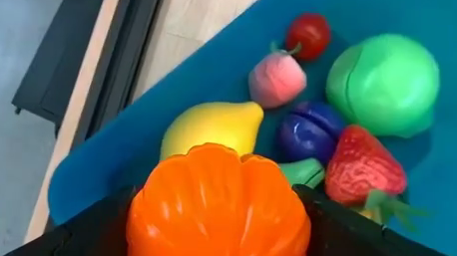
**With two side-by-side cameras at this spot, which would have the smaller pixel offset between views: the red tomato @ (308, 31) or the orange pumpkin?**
the red tomato

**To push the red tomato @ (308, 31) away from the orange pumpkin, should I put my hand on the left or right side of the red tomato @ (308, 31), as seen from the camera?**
left

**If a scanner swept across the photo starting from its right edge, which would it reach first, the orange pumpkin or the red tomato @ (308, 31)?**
the red tomato

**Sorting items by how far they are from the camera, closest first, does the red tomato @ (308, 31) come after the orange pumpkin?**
yes

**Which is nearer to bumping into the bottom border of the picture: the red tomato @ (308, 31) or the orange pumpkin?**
the orange pumpkin

